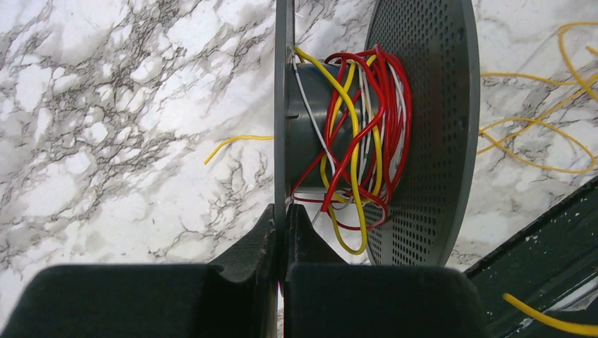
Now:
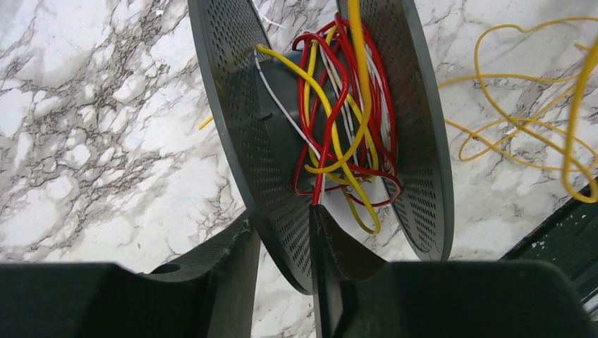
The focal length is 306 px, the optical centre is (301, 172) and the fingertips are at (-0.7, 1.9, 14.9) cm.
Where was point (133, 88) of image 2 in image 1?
[150, 69]
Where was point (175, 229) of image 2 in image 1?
[188, 208]
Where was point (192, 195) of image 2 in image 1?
[205, 176]
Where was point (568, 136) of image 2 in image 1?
[569, 138]
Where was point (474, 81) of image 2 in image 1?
[484, 79]
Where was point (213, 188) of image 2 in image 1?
[225, 170]
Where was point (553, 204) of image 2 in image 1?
[550, 201]
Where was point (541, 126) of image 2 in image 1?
[544, 127]
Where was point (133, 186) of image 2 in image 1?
[149, 165]
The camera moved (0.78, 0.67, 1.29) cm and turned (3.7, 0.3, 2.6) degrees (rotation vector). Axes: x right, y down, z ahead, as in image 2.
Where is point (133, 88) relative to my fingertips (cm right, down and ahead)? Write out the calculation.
Match in image 1: (150, 69)
Lens distortion: small
Corrected for the turn = (150, 69) rotated by (-3.7, -0.3, -2.6) degrees = (147, 97)
Disparity in x = 147 − 133 = 14 px
Pixels from centre = 147 − 301 = -154 px
Depth = (focal length × move right − pixels from centre × move ahead) ÷ disparity = (306 × 0.78 − (-154) × 1.29) ÷ 14 = (238.68 − (-198.66)) ÷ 14 = 437.34 ÷ 14 = 31.2 cm
Right of the camera ≈ -17.3 cm
Down from the camera ≈ -8.7 cm
From the fingertips = (right, down, depth) − fingertips = (-17.3, -8.7, 31.2) − (-0.7, 1.9, 14.9) = (-16.6, -10.6, 16.3) cm
If I closed now, would that point be between the fingertips? no
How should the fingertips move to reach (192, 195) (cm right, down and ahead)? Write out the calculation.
Match in image 1: (205, 176)
Lens distortion: small, but the parallax is too slight for a reliable depth
Depth ≈ 30.7 cm
Right of the camera = (x − centre x) × depth ÷ focal length = (192 − 301) × 30.7 ÷ 306 = -10.9 cm
Down from the camera = (y − centre y) × depth ÷ focal length = (195 − 172) × 30.7 ÷ 306 = 2.3 cm
From the fingertips = (right, down, depth) − fingertips = (-10.9, 2.3, 30.7) − (-0.7, 1.9, 14.9) = (-10.2, 0.4, 15.8) cm
If I closed now, would that point be between the fingertips? no
